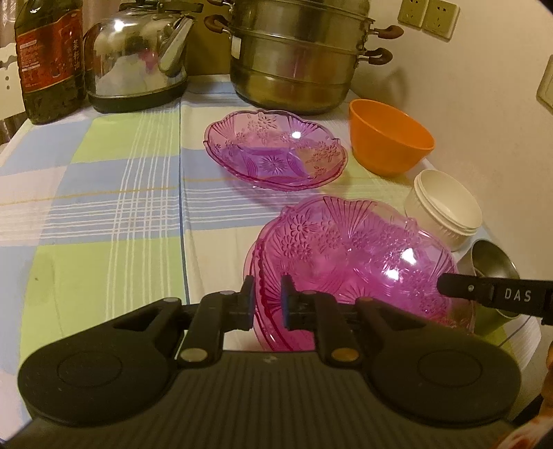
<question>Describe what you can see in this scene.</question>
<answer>A table with a striped, pastel-coloured covering holds translucent pink dishes, an orange bowl, white cups or bowls and some metal cups. At the back are a kettle, a big steel pot and a dark bottle with a red label. The black gripper reaches in from the bottom, in front of one of the pink dishes.</answer>
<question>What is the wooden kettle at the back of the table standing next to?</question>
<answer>The kettle is metal rather than wooden, and it stands between a dark bottle with a red label and a large steel pot.</answer>
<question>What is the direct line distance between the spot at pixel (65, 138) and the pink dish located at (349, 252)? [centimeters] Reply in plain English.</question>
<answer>The 3D distance between the spot at pixel (65, 138) and the pink dish located at (349, 252) comes to 47.4 centimeters.</answer>
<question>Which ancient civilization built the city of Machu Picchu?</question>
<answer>Machu Picchu was built by the Inca in the 15th century.</answer>
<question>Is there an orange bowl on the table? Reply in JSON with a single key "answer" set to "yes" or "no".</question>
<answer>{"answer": "yes"}</answer>
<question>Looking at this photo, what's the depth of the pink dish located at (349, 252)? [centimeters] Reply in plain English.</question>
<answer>From where the picture was taken, the pink dish located at (349, 252) is about 23.1 centimeters away.</answer>
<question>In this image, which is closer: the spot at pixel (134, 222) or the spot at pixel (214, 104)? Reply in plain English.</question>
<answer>In this photo, of the spot at pixel (134, 222) and the spot at pixel (214, 104), the one closer to the camera is the spot at pixel (134, 222).</answer>
